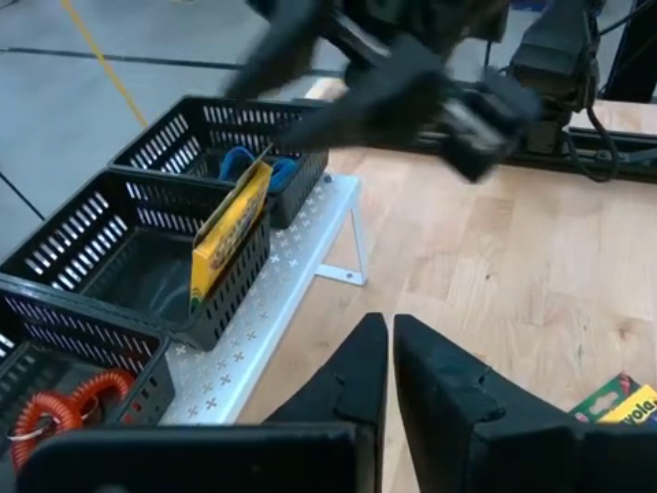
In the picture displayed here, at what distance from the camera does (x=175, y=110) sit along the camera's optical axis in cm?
40.2

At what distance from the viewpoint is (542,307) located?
16.65 inches

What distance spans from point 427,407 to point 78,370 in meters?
0.293

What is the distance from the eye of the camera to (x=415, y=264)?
48.5 cm

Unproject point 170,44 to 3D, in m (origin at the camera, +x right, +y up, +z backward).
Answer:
(-1.113, 1.426, -3.182)

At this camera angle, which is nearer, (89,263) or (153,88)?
(89,263)

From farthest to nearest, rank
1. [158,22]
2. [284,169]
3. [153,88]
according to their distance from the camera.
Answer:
[158,22]
[153,88]
[284,169]

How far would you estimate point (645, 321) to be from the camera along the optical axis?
0.395 meters

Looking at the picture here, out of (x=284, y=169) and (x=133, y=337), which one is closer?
(x=133, y=337)

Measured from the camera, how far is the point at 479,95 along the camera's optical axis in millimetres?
216

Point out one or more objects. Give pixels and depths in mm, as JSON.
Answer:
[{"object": "red coil", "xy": [70, 403], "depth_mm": 260}]

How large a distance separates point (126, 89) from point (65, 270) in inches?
114.94

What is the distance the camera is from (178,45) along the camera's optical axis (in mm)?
3142

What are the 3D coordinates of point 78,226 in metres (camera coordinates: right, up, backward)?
(-0.186, 0.015, -0.337)

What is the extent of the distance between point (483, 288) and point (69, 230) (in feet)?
1.223

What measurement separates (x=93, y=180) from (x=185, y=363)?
165 millimetres

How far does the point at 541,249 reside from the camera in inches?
18.50

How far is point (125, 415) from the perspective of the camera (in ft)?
0.708
